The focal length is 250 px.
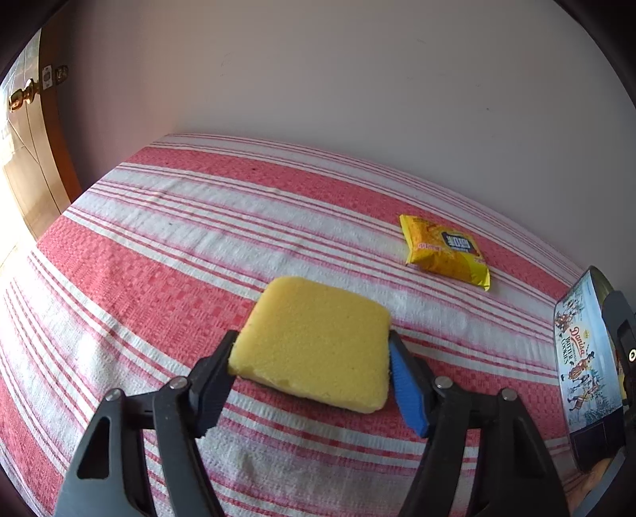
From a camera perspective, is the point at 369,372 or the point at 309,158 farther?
the point at 309,158

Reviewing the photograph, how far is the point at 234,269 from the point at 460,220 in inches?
9.92

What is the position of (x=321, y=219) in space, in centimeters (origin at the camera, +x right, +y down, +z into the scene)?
(0.9, -4.3, 19.9)

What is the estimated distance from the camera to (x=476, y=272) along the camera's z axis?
16.5 centimetres

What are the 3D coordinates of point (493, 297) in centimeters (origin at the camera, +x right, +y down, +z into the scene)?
(16.3, 2.3, 17.2)

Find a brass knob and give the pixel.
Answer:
(20, 100)

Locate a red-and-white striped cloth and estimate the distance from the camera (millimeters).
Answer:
(159, 247), 157 millimeters

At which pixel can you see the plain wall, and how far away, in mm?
(318, 72), 232 mm

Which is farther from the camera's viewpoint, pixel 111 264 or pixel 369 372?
pixel 111 264

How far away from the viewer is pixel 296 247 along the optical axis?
6.85 inches

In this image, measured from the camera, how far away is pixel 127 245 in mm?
153

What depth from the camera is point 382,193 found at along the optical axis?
24.6cm

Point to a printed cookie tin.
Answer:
[584, 366]

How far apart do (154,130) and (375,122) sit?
0.385m

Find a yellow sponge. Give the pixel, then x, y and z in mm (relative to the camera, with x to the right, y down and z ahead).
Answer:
(318, 344), at (3, 29, 95)

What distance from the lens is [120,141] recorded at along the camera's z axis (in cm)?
34.7

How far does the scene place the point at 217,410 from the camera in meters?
0.075

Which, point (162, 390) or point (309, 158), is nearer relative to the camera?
point (162, 390)

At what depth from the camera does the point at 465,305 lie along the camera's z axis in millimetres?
160

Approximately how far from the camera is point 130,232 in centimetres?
16.3

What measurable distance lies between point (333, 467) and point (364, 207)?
0.207 metres

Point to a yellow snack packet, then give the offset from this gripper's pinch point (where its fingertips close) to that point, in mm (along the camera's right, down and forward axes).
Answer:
[445,251], offset (104, -50, 36)

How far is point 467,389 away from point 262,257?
16.4cm
